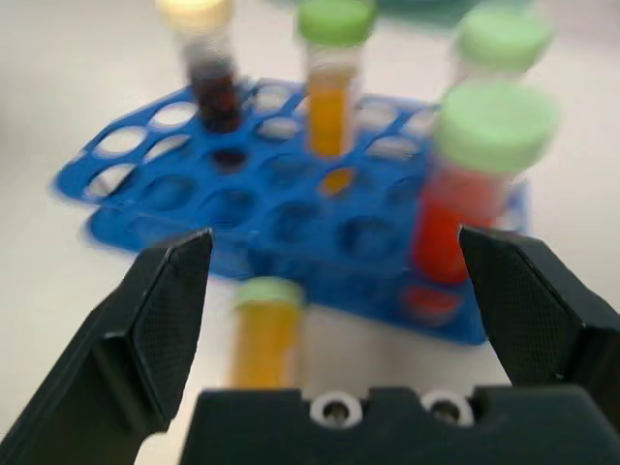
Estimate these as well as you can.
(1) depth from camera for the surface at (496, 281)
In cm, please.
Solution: 8.6 centimeters.
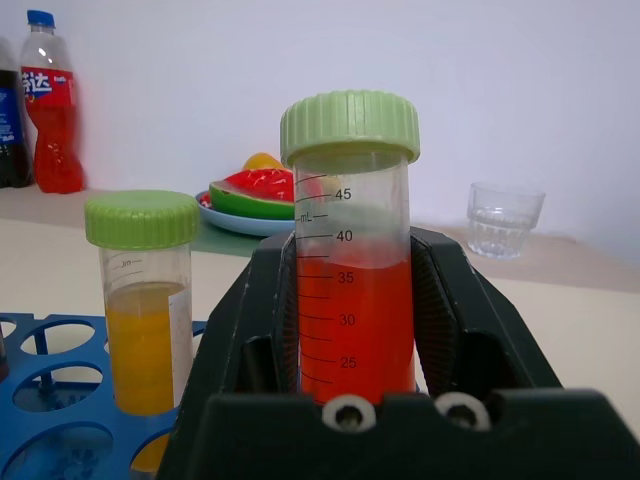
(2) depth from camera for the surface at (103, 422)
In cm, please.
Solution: 13.2 centimeters.
